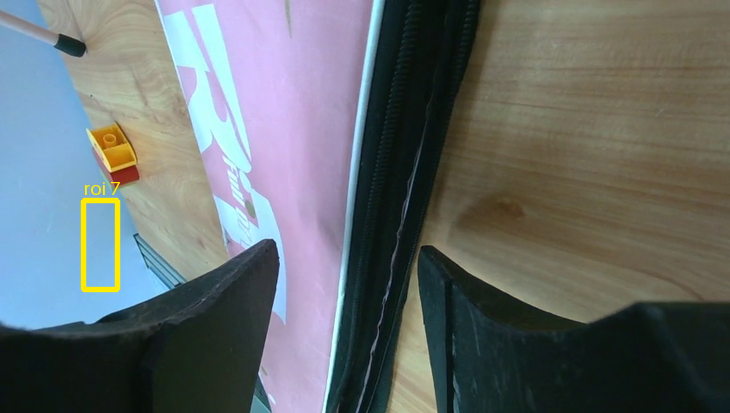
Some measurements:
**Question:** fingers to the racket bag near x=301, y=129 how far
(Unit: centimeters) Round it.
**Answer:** around 5 centimetres

